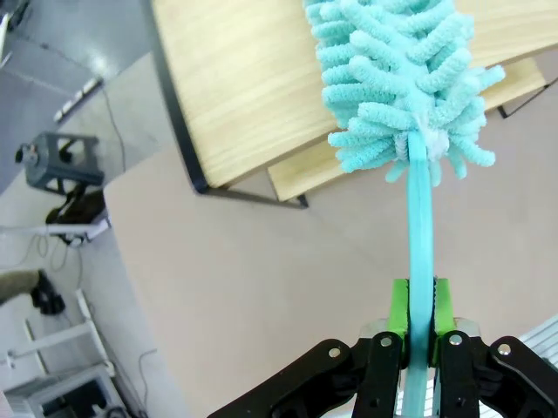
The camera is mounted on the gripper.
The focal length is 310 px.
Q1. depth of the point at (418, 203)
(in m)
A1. 0.120m

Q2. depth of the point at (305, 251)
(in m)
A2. 0.515m

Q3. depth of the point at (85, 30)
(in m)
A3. 1.642m

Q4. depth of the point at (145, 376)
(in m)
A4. 1.746m

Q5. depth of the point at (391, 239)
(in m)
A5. 0.506m

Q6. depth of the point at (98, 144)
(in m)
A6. 1.609m

